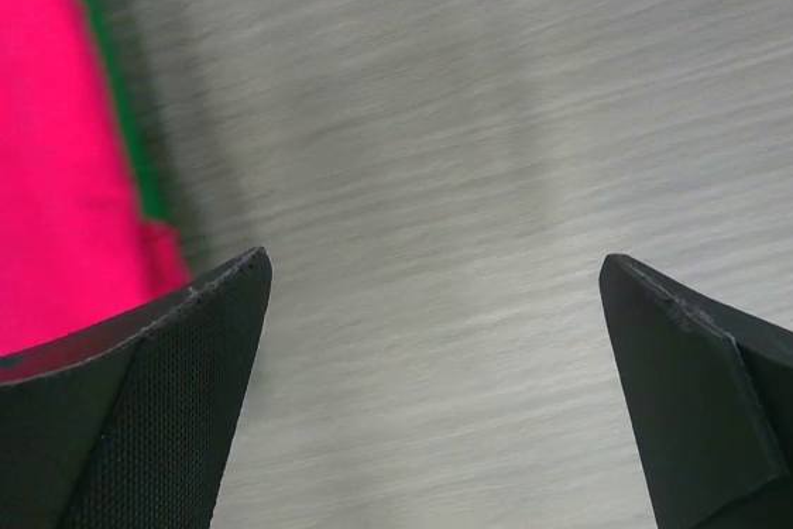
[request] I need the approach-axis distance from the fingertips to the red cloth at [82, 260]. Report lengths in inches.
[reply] The red cloth at [82, 260]: 2.9 inches.
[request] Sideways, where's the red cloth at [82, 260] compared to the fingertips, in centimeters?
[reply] Best guess: 18.5 centimeters left.
